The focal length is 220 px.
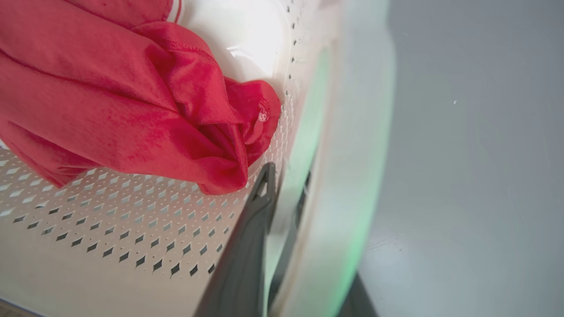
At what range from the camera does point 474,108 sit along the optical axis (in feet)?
0.79

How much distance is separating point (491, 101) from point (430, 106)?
0.230 feet

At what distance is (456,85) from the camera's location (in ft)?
0.77

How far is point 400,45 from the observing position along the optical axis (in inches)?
8.95

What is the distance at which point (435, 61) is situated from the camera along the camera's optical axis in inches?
9.05

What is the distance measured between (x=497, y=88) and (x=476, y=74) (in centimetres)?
3.1

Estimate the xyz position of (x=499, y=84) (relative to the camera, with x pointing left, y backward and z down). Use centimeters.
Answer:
(-24.3, -22.9, -7.9)

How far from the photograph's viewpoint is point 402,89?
0.24 m

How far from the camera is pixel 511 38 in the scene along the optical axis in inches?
8.24

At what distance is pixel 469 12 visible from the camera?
20.6 centimetres

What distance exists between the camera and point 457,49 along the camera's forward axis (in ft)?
0.73

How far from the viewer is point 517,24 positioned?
20.3 centimetres

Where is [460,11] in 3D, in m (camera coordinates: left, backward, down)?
(-0.180, -0.207, -0.145)

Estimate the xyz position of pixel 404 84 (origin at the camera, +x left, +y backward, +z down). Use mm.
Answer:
(-140, -242, -81)
